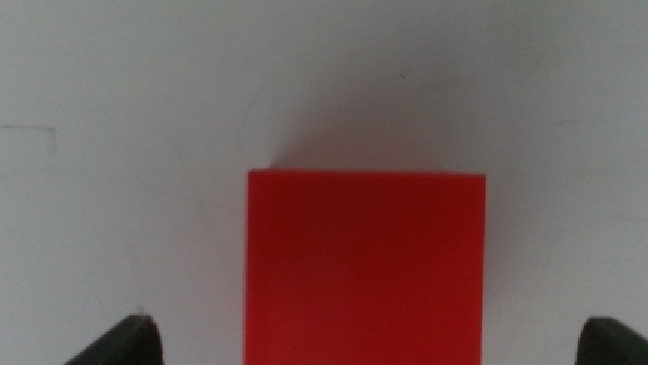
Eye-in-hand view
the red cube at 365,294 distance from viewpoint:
5.7 in
